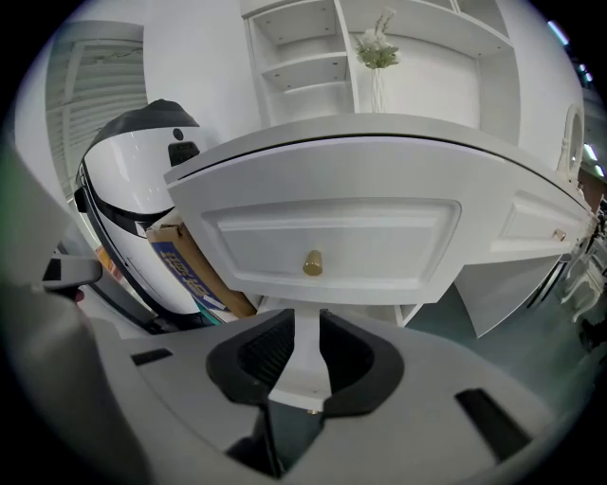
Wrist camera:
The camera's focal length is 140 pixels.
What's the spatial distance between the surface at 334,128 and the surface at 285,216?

~86 mm.

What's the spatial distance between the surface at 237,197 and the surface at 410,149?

~152 mm.

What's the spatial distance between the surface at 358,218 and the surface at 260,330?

~112 mm.

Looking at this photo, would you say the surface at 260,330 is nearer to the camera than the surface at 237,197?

Yes.

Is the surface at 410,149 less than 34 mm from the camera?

No.

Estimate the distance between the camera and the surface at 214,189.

~128 mm.

